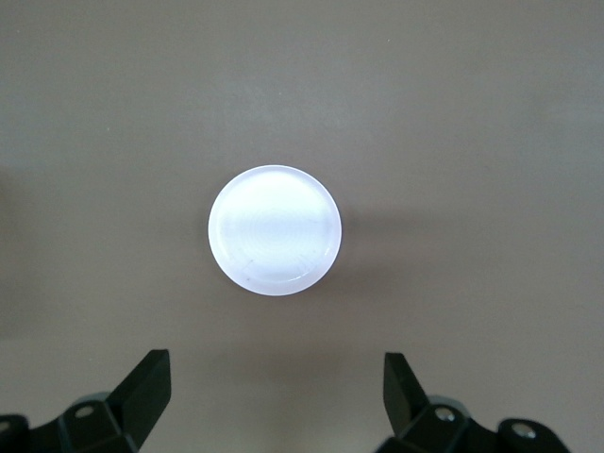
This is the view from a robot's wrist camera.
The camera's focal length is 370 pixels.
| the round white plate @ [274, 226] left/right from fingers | Left 3 cm. |
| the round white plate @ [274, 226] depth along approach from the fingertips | 36 cm. |
